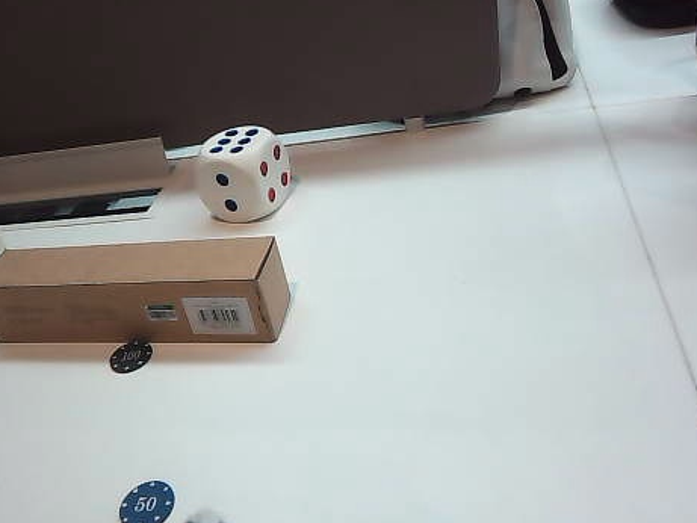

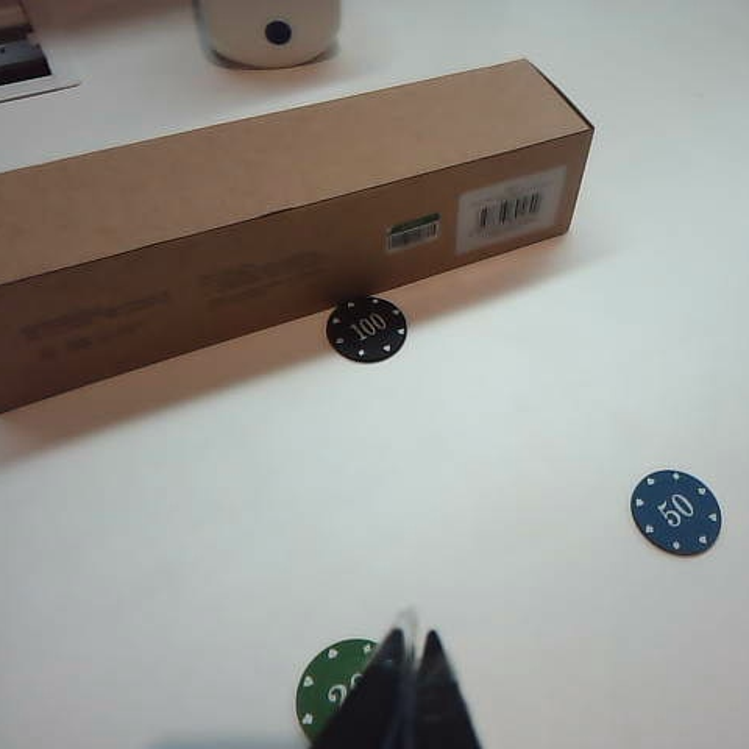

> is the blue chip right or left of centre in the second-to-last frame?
left
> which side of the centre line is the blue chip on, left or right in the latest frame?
right
